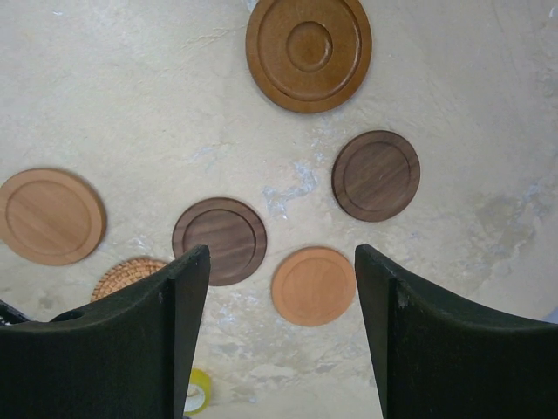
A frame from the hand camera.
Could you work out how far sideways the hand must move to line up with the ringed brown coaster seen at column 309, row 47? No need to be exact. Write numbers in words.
Right: two centimetres.

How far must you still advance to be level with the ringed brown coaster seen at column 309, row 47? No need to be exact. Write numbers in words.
Twenty-one centimetres.

